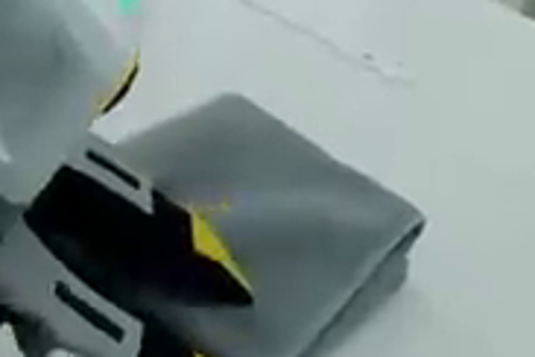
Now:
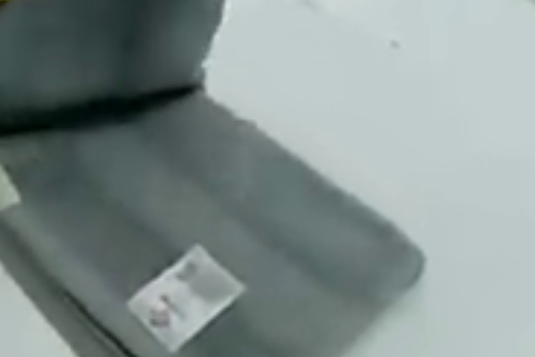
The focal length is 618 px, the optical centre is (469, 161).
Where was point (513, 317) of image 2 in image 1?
[501, 319]
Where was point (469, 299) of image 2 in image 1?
[457, 305]
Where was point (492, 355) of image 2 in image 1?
out of view
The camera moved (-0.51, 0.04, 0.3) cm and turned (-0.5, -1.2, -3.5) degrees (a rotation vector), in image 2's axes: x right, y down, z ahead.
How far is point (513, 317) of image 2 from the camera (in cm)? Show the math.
Same point in image 1: (501, 319)
Lens distortion: small
Without the rotation = (501, 319) rotated by (0.5, 1.2, 3.5) degrees = (504, 315)
Disparity in x = 504 - 513 = -9 px, too small to triangulate
Estimated depth ~ 36.4 cm
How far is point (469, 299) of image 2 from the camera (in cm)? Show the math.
Same point in image 1: (457, 305)
Lens distortion: small
Without the rotation = (457, 305) rotated by (0.5, 1.2, 3.5) degrees = (461, 299)
Disparity in x = 461 - 469 = -8 px, too small to triangulate
Estimated depth ~ 36.0 cm
